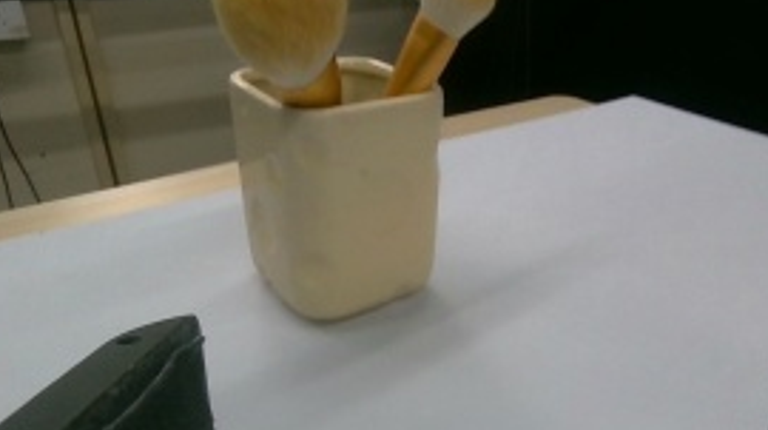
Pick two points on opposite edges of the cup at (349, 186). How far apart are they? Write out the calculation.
True size ≈ 9.7 cm
Edge pixels: (242, 199), (437, 177)
Apparent size = √((437 − 242)² + (199 − 177)²) = 196 px
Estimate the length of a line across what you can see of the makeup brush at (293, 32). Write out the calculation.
True size ≈ 4.0 cm
Edge pixels: (223, 32), (342, 32)
Apparent size = 342 − 223 = 119 px
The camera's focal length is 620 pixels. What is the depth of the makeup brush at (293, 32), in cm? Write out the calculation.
Depth = focal length × true size ÷ apparent size = 620 × 4.0 ÷ 119 = 20.8 cm
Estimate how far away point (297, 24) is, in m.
0.203
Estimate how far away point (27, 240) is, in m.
0.368
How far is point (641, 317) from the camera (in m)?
0.328
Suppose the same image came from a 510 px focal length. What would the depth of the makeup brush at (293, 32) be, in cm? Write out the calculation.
Depth = focal length × true size ÷ apparent size = 510 × 4.0 ÷ 119 = 17.1 cm
